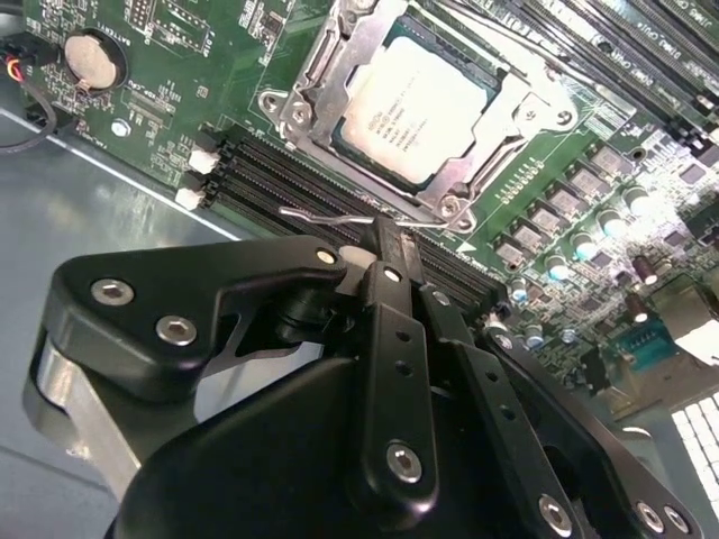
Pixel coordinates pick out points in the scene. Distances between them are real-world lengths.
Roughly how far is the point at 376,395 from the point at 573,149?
0.461 ft

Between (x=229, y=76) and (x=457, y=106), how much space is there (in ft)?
0.29

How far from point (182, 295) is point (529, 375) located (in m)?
0.08

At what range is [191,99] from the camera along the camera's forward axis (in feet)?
0.59

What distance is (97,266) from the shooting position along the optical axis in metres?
0.07

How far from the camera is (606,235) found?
0.18 m

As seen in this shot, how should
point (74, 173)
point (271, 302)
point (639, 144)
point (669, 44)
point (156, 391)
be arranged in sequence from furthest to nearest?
point (74, 173) > point (639, 144) > point (669, 44) > point (271, 302) > point (156, 391)

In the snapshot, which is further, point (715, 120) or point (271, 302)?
point (715, 120)

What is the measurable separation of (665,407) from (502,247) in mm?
104

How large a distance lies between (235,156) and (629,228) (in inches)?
6.61

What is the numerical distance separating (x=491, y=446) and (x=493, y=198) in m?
0.13

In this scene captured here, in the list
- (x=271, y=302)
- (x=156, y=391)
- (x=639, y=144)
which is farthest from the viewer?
(x=639, y=144)

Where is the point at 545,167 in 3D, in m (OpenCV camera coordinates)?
(0.074, -0.039, 0.175)

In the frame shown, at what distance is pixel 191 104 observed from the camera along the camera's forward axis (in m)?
0.18

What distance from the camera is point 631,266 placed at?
0.20 metres

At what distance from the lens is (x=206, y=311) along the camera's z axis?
0.08m

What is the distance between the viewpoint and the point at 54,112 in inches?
7.03

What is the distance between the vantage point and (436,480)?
0.06m

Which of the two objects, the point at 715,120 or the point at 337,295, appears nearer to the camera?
the point at 337,295

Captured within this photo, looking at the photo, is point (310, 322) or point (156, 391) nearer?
point (156, 391)

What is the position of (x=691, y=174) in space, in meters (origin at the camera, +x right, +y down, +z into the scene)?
(0.126, -0.035, 0.166)

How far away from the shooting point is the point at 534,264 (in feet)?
0.67

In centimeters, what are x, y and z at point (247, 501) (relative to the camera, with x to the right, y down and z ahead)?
(-1.4, 3.0, 5.6)
